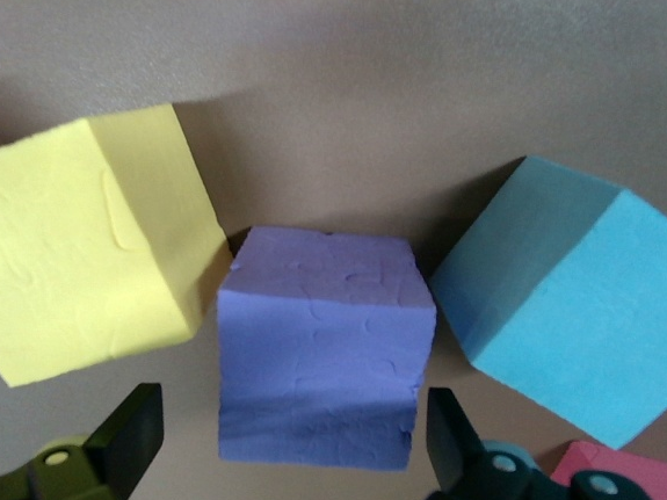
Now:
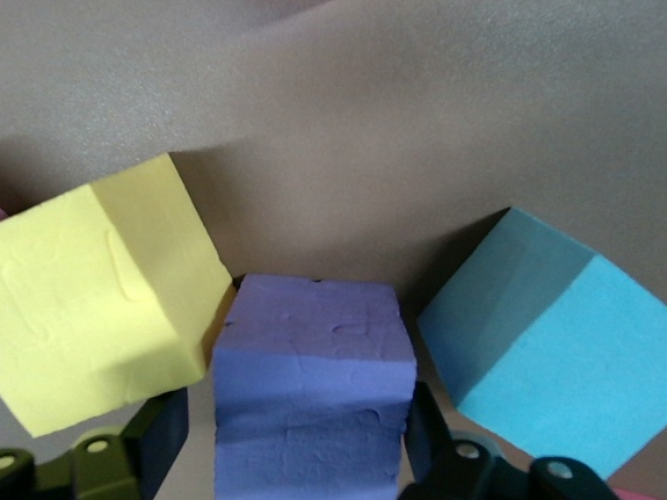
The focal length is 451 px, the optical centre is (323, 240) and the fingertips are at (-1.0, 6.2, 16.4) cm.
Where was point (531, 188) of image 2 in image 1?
[551, 133]
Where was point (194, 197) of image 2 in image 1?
[194, 150]
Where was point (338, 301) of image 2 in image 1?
[350, 252]
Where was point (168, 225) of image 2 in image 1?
[166, 174]
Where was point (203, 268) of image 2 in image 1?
[202, 226]
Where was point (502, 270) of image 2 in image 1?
[521, 217]
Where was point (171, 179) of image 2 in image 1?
[171, 127]
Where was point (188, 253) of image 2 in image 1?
[185, 206]
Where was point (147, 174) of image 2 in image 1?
[147, 119]
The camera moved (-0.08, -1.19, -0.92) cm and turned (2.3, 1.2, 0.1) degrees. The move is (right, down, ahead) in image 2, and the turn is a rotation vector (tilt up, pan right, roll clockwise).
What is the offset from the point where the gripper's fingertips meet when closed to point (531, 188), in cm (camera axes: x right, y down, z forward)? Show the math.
Same point in image 1: (551, 133)
Lens distortion: small
Without the rotation = (551, 133) rotated by (-2.3, -1.2, -0.1) degrees = (537, 153)
Shift in y = 153 - 188 = -35 px
Pixels from centre = 153 - 240 = -87 px
Depth = (focal length × move down - pixels from centre × move ahead) / shift = (451 × (-1.19) - (-87) × (-0.92)) / (-35) = (-536.69 - 80.04) / (-35) = -616.73 / (-35) = 17.6 cm
Right of the camera = (x - centre x) × depth / focal length = (531 - 323) × 17.6 / 451 = 8.1 cm
Down from the camera = (y - centre y) × depth / focal length = (188 - 240) × 17.6 / 451 = -2.0 cm
From the fingertips = (right, down, depth) - fingertips = (8.1, -2.0, 17.6) - (-1.0, 6.2, 16.4) = (9.1, -8.2, 1.2) cm
Between the fingers? no
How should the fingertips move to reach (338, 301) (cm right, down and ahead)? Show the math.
Same point in image 1: (350, 252)
Lens distortion: small
Without the rotation = (350, 252) rotated by (-2.3, -1.2, -0.1) degrees = (341, 270)
Shift in y = 270 - 301 = -31 px
Pixels from centre = 270 - 240 = 30 px
Depth = (focal length × move down - pixels from centre × move ahead) / shift = (451 × (-1.19) - 30 × (-0.92)) / (-31) = (-536.69 - (-27.6)) / (-31) = -509.09 / (-31) = 16.4 cm
Right of the camera = (x - centre x) × depth / focal length = (338 - 323) × 16.4 / 451 = 0.5 cm
Down from the camera = (y - centre y) × depth / focal length = (301 - 240) × 16.4 / 451 = 2.2 cm
From the fingertips = (right, down, depth) - fingertips = (0.5, 2.2, 16.4) - (-1.0, 6.2, 16.4) = (1.5, -4.0, 0.0) cm
Between the fingers? no
